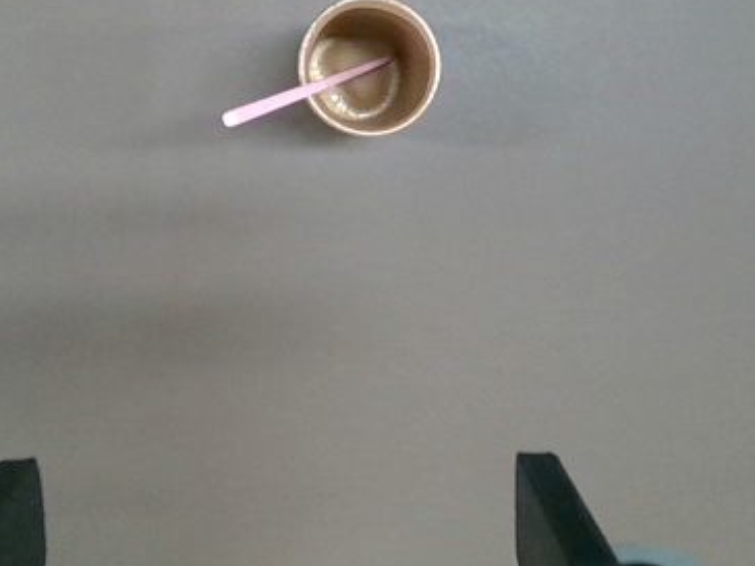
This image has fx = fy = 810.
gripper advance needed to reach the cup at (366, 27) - 38.3cm.
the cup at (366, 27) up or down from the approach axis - Up.
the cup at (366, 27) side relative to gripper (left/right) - Right.
